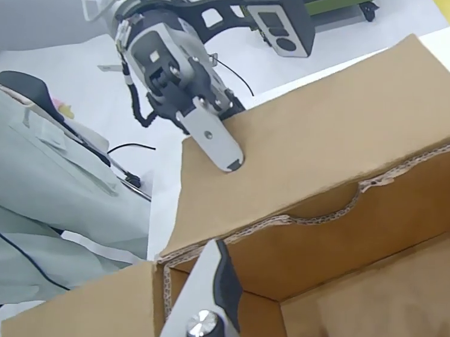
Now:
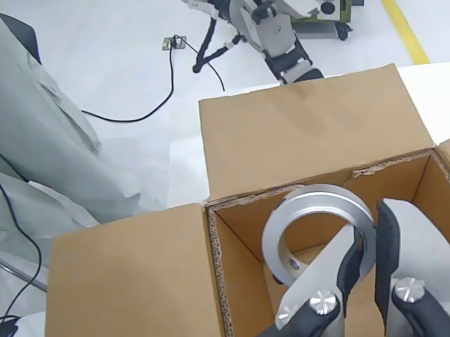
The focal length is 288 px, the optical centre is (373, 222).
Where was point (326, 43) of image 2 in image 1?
[353, 28]
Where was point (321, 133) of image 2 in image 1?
[240, 176]
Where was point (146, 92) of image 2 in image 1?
hidden
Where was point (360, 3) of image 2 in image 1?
out of view
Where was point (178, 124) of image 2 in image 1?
hidden
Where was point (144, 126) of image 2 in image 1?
hidden
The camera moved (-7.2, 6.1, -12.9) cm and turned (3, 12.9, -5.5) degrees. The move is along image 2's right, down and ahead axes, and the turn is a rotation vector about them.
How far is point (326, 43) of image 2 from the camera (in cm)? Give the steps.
Match in image 1: (353, 28)
Lens distortion: too large to triangulate
Depth by eye ~ 153.1 cm
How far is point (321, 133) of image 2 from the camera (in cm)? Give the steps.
Match in image 1: (240, 176)
Lens distortion: small
Without the rotation = (240, 176) rotated by (-3, -12.9, 5.5) degrees = (158, 168)
Parallax in x = 158 - 321 = -163 px
Pixels from centre = 158 - 373 = -215 px
Depth = (focal length * move right - pixels from centre * move ahead) / parallax = (288 * (-7.2) - (-215) * (-12.9)) / (-163) = (-2073.6 - 2773.5) / (-163) = -4847.1 / (-163) = 29.7 cm
